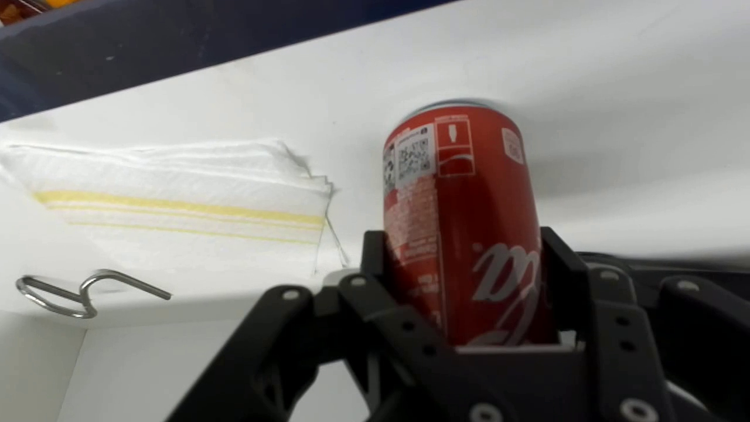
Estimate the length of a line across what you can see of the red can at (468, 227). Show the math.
Physical span ≈ 5.0 cm
Endpoints: (387, 241), (536, 216)
Span in the image = √((536 − 387)² + (241 − 216)²) = 151 px
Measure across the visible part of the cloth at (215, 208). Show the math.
Physical span ≈ 15.0 cm
Endpoints: (47, 208), (326, 208)
Span in the image = 326 − 47 = 279 px
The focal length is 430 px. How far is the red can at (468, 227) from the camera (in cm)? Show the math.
Depth = focal length × physical span / span in the image = 430 × 5.0 / 151 = 14.2 cm
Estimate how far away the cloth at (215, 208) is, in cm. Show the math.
Depth = focal length × physical span / span in the image = 430 × 15.0 / 279 = 23.1 cm
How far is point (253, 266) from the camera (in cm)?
29.8
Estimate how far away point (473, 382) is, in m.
0.076
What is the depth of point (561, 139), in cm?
17.5
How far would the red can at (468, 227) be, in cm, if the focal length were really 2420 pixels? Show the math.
Depth = focal length × physical span / span in the image = 2420 × 5.0 / 151 = 80.1 cm
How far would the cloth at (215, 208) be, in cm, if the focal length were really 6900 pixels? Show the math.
Depth = focal length × physical span / span in the image = 6900 × 15.0 / 279 = 371.0 cm
